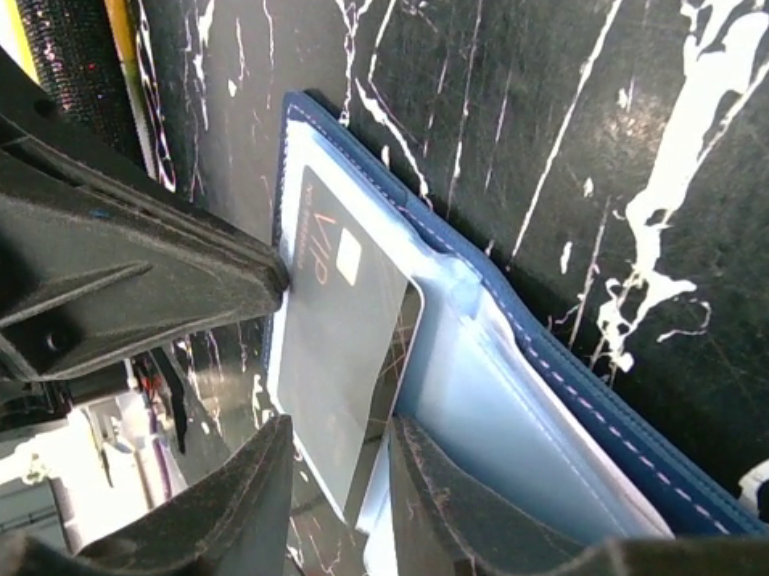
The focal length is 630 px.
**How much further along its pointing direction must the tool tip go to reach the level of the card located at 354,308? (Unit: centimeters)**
Around 1.9 centimeters forward.

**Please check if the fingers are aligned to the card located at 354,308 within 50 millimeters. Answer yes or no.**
Yes

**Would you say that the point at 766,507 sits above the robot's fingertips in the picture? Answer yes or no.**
No.

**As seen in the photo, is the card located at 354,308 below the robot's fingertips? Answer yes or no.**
No.

